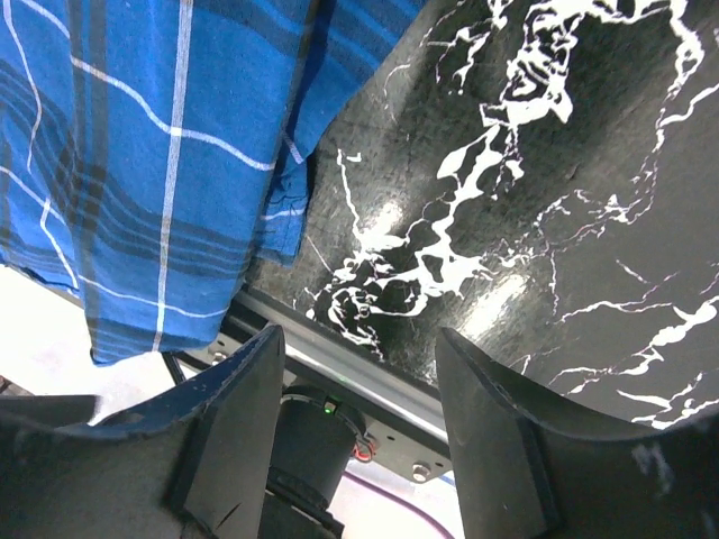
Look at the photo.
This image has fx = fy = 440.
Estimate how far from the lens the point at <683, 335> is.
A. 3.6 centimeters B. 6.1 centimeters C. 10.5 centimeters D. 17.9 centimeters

D

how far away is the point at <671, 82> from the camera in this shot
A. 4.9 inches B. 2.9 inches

A

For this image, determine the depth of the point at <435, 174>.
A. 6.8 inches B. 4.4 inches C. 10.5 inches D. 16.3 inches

A

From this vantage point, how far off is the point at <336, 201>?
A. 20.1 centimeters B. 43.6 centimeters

A

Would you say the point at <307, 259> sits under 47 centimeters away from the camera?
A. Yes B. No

A

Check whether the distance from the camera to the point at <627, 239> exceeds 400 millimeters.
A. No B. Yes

A

